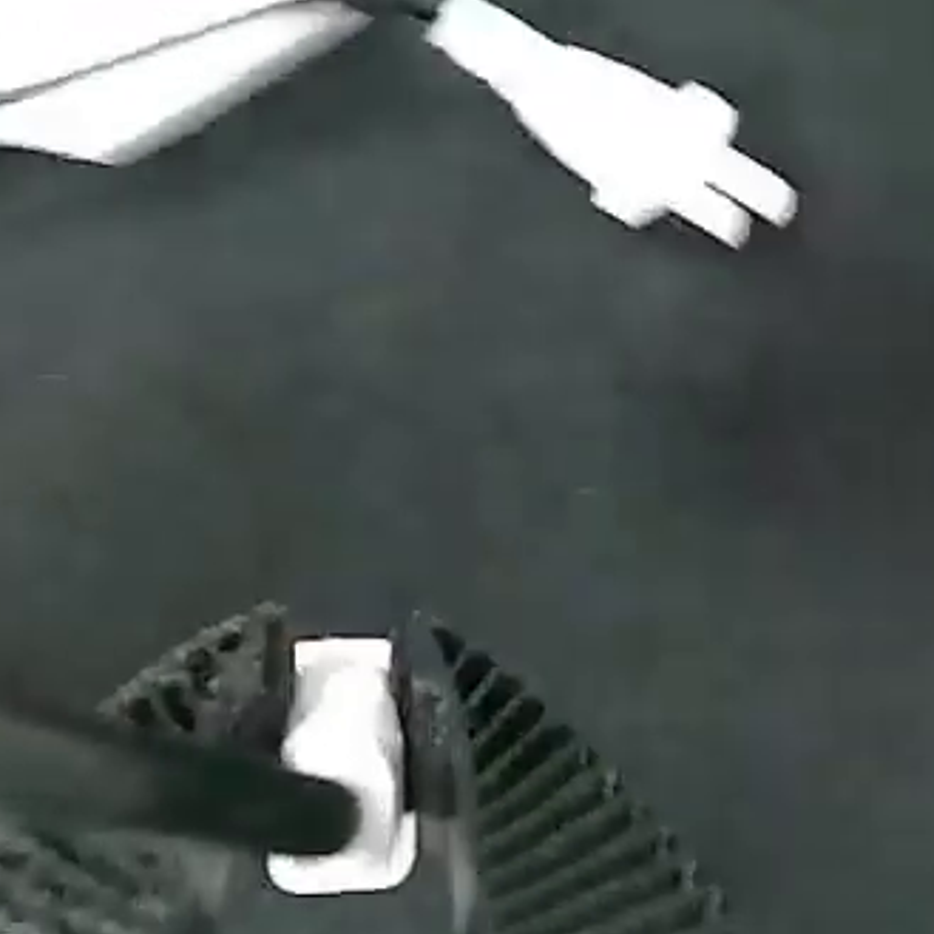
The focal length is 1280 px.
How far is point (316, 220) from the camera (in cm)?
19.7
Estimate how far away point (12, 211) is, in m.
0.201
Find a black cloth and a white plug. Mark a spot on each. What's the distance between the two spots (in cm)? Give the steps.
Black cloth: pixel (907, 526), depth ≈ 19.3 cm
White plug: pixel (648, 146), depth ≈ 19.0 cm
Difference in the image plane ≈ 6.9 cm
Depth difference = 19.3 - 19.0 = 0.3 cm
Total distance = √(difference in the image plane² + depth difference²) = √(6.9² + 0.3²) = 6.9 cm
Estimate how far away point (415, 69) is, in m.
0.194
